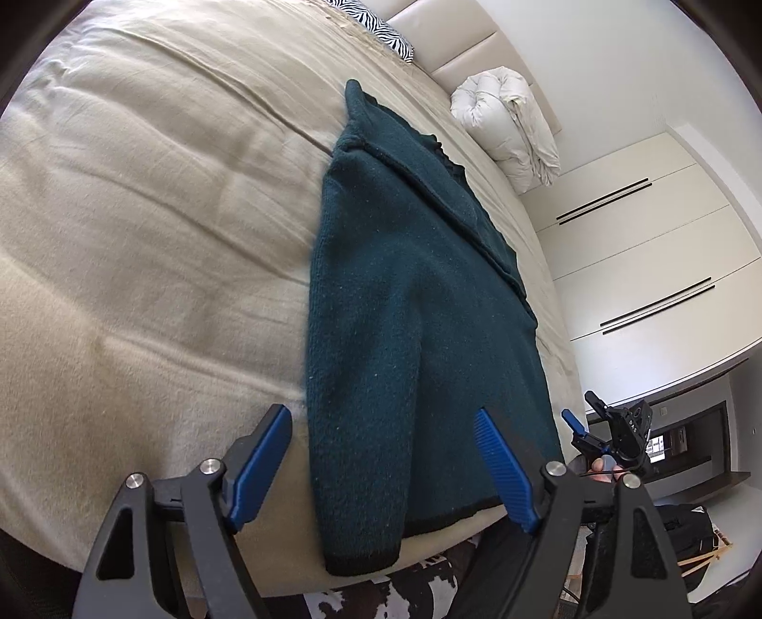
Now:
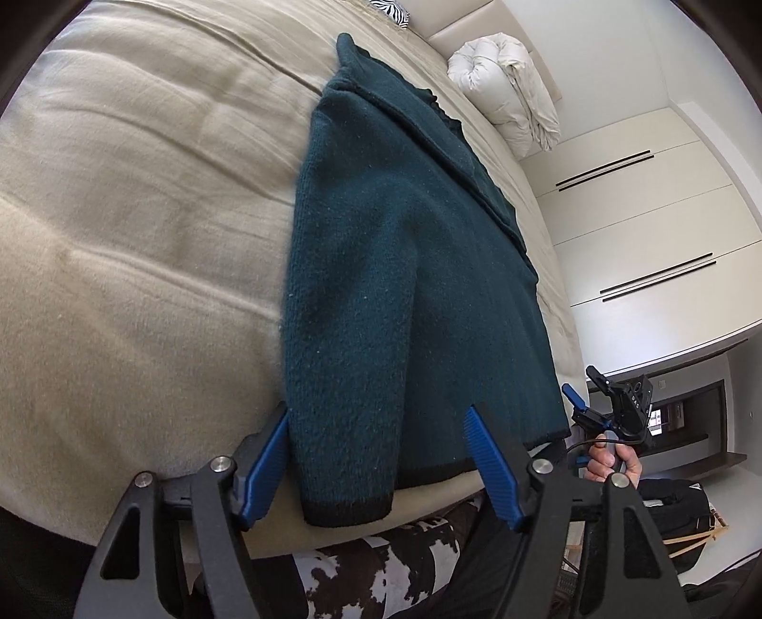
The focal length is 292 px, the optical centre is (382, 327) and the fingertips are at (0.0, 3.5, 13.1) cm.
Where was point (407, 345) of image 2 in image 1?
[413, 418]
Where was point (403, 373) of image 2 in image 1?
[409, 443]
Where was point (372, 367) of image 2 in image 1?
[384, 440]
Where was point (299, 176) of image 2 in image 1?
[313, 253]
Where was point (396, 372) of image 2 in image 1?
[404, 442]
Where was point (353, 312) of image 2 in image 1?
[366, 389]
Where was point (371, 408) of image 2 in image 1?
[383, 475]
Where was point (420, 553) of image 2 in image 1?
[419, 588]
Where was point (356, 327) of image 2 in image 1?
[368, 403]
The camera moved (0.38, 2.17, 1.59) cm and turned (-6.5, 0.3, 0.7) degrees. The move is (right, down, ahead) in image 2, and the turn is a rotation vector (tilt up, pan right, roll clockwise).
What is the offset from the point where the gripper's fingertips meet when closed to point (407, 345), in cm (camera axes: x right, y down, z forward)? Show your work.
In image 1: (413, 418)
Lens distortion: too large to triangulate
Estimated depth ≈ 13.8 cm
Right of the camera = (x − centre x) × depth ÷ focal length = (407 − 382) × 13.8 ÷ 292 = 1.2 cm
Down from the camera = (y − centre y) × depth ÷ focal length = (345 − 327) × 13.8 ÷ 292 = 0.9 cm
From the fingertips = (right, down, depth) − fingertips = (1.2, 0.9, 13.8) − (0.0, 3.5, 13.1) = (1.2, -2.6, 0.7) cm
Would the fingertips close on that exact spot? no
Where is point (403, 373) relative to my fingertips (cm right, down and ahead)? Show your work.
In image 1: (409, 443)
Lens distortion: too large to triangulate
Estimated depth ≈ 12.8 cm
Right of the camera = (x − centre x) × depth ÷ focal length = (403 − 382) × 12.8 ÷ 292 = 0.9 cm
Down from the camera = (y − centre y) × depth ÷ focal length = (373 − 327) × 12.8 ÷ 292 = 2.0 cm
From the fingertips = (right, down, depth) − fingertips = (0.9, 2.0, 12.8) − (0.0, 3.5, 13.1) = (0.9, -1.5, -0.3) cm
Would the fingertips close on that exact spot? maybe
